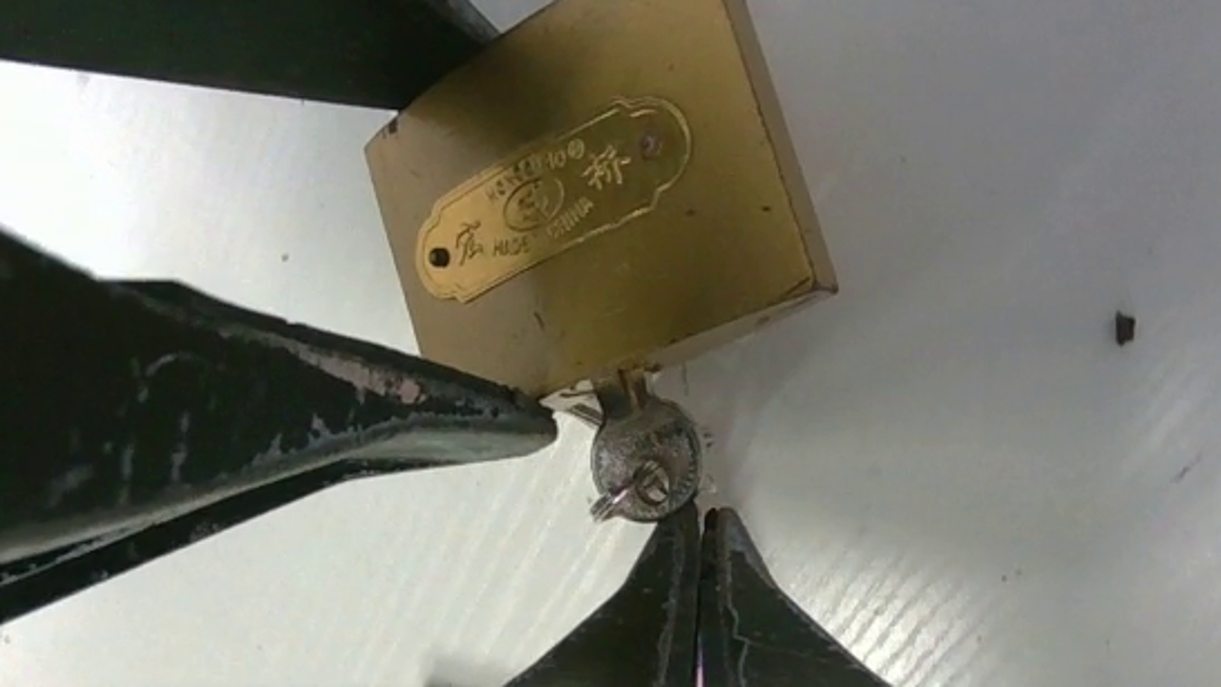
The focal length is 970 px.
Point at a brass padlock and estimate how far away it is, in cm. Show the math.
Pixel: (587, 173)
Opposite edges: (530, 19), (647, 369)
Span in the image = √((647 − 530)² + (369 − 19)²) = 369 px
Real span ≈ 5.1 cm
Depth = focal length × real span / span in the image = 970 × 5.1 / 369 = 13.4 cm
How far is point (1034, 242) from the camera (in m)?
0.143
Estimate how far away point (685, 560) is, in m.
0.117
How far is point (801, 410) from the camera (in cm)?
16.0
